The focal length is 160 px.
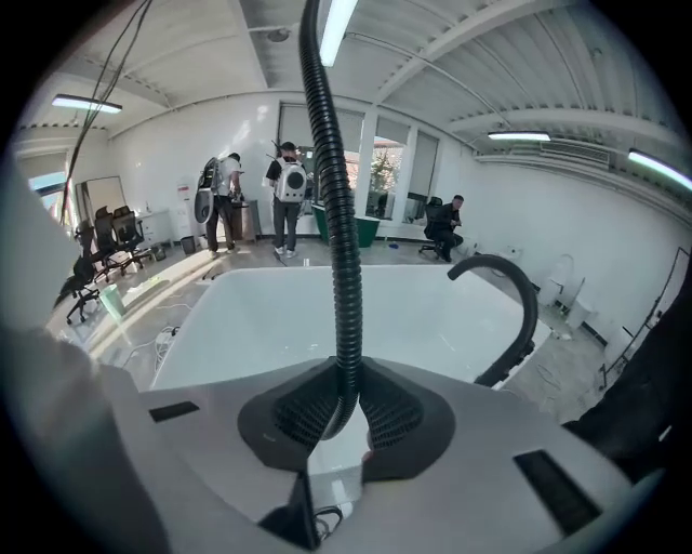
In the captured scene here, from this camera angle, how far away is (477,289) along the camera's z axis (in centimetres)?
89.0

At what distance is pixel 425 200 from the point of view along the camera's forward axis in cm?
362.8

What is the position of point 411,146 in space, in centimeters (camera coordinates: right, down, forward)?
(129.9, -280.5, 275.3)

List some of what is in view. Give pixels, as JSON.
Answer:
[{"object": "spout", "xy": [529, 311]}, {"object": "hose", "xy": [333, 207]}]

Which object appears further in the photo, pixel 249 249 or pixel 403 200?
pixel 403 200

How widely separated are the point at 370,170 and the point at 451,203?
169.4cm

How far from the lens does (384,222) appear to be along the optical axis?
11.487ft

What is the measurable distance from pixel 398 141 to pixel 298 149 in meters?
2.02

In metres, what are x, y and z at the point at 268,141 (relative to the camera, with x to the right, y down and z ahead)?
(-1.408, -2.413, 2.160)

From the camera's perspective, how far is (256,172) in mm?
2372

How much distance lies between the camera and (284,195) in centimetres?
180.0

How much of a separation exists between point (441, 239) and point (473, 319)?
2313mm

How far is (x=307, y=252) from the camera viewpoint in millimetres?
2553

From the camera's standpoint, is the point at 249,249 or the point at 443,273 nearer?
the point at 443,273

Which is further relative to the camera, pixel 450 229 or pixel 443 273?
pixel 450 229

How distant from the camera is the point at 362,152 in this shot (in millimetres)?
2700

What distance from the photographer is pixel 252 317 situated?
2.107ft

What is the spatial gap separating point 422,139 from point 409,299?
3.96 metres
